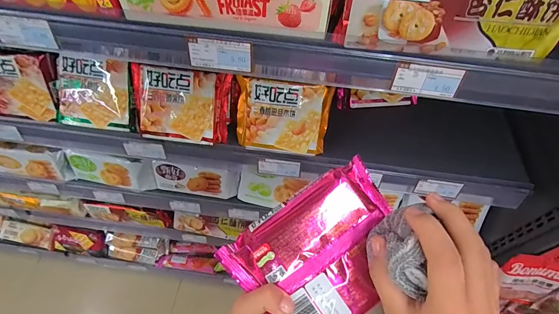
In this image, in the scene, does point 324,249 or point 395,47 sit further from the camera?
point 395,47

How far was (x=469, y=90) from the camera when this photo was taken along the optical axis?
1.171 feet

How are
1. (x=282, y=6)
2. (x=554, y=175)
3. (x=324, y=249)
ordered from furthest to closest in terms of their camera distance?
(x=554, y=175) → (x=282, y=6) → (x=324, y=249)

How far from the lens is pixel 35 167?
2.324ft

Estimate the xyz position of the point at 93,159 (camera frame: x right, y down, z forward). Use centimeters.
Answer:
(-41.6, 0.7, 69.3)

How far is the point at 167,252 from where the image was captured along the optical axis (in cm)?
106.0

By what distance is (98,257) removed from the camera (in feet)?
3.623

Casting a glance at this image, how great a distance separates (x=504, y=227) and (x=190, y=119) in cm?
65.6

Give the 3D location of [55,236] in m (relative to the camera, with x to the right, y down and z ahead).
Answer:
(-0.777, 0.278, 1.073)

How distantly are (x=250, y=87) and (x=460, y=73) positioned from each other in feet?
0.944

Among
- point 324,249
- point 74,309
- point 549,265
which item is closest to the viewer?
point 324,249

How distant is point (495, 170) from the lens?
0.599 metres

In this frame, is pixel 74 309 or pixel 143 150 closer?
pixel 143 150

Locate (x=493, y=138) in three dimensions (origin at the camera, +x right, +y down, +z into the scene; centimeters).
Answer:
(43.1, -3.6, 60.9)

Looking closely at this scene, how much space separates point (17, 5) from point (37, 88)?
175 mm

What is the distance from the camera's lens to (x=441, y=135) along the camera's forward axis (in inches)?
27.07

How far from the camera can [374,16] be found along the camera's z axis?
1.060 ft

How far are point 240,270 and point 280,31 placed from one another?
260 millimetres

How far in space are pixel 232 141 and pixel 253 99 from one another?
0.354 ft

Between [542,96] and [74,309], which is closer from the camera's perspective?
[542,96]

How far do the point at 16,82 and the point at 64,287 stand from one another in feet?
3.308

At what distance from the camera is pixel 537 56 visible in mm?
334

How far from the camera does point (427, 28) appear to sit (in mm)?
324
